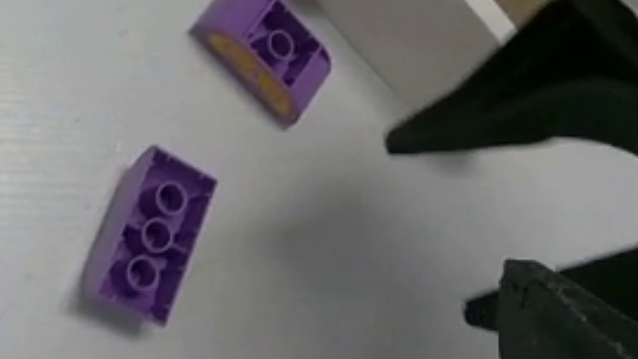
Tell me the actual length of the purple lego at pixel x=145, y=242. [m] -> 0.061 m
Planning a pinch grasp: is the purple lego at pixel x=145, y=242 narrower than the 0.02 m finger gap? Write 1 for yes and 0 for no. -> 0
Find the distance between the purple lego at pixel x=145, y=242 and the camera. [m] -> 0.353 m
